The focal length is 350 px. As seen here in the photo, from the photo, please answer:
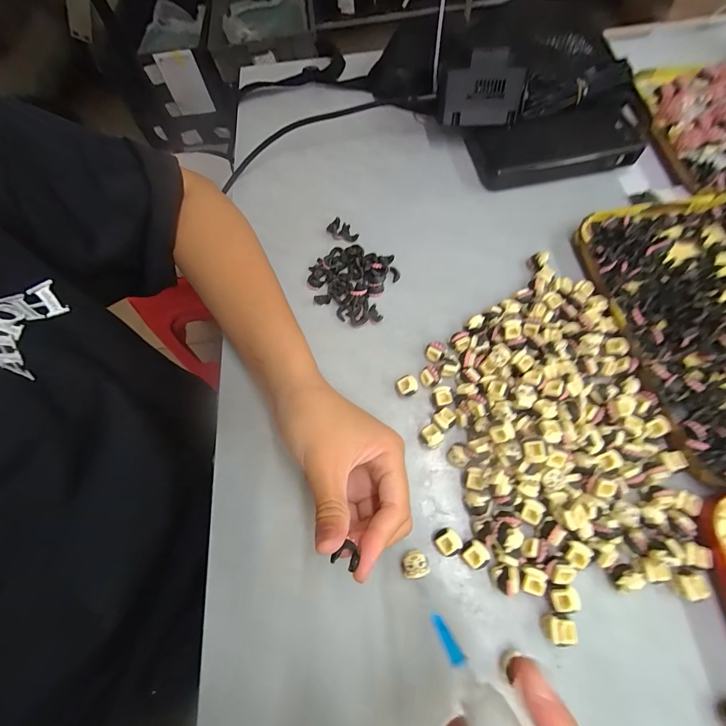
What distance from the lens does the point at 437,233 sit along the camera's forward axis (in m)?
0.340

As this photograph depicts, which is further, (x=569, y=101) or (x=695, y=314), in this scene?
(x=569, y=101)

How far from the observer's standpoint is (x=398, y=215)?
1.179 feet

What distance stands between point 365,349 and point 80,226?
8.34 inches

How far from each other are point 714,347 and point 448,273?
0.215 metres

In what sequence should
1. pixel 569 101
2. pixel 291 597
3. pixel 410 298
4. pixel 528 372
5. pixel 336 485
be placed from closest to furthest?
pixel 336 485 → pixel 291 597 → pixel 528 372 → pixel 410 298 → pixel 569 101

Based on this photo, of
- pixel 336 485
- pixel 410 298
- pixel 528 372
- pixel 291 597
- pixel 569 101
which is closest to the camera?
pixel 336 485

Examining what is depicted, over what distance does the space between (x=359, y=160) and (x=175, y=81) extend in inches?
63.14

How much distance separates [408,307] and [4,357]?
277mm

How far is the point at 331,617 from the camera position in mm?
222

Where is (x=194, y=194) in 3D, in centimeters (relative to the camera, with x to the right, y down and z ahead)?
(-14.1, -14.0, 29.1)

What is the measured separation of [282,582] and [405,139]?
1.465ft

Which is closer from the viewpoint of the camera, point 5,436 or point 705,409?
point 5,436

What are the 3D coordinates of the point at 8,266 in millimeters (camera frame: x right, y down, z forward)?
(-198, -54, 194)

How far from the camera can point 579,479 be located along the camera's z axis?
0.766ft

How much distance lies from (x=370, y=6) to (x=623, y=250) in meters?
2.330

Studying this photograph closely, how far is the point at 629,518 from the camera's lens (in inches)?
8.79

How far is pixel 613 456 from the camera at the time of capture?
9.47 inches

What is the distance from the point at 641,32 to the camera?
1.574ft

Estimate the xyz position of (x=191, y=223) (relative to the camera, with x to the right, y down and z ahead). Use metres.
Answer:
(-0.137, -0.112, 0.279)

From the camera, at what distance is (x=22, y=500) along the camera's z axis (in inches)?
7.96

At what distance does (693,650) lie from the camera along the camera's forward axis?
0.207 meters

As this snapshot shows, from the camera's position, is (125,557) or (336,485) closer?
(336,485)
